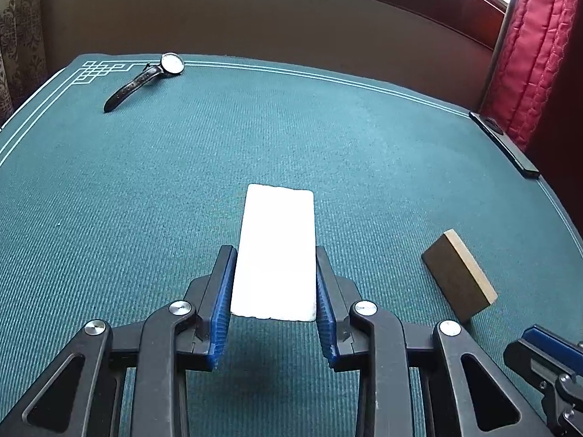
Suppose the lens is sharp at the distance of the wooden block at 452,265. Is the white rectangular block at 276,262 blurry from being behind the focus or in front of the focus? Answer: In front of the focus
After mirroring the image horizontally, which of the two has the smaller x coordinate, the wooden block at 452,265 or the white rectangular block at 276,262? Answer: The wooden block
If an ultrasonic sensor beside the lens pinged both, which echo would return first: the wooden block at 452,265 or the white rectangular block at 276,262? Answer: The white rectangular block
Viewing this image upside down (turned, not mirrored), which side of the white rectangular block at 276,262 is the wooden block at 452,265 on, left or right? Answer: Left
